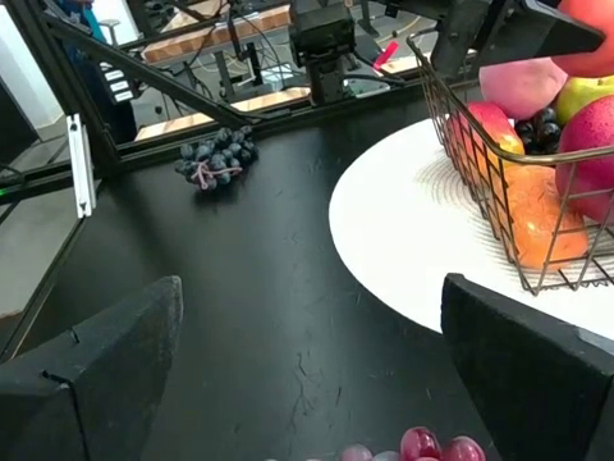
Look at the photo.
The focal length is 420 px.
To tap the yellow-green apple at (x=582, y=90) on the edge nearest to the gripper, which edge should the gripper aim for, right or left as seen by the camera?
left
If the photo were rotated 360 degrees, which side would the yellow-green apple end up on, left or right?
right
